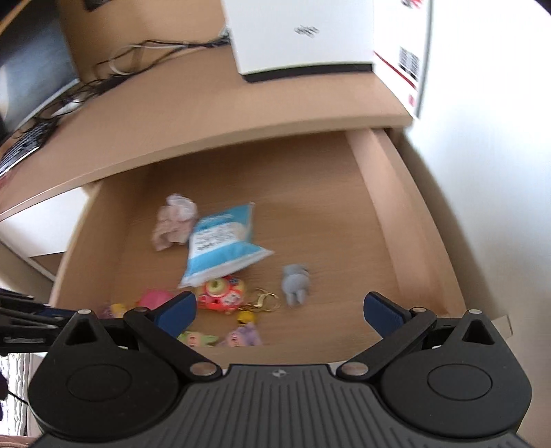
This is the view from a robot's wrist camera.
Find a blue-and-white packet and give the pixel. (220, 248)
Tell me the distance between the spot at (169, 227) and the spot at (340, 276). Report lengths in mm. 280 mm
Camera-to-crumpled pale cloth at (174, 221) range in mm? 402 mm
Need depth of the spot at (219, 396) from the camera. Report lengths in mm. 48 mm
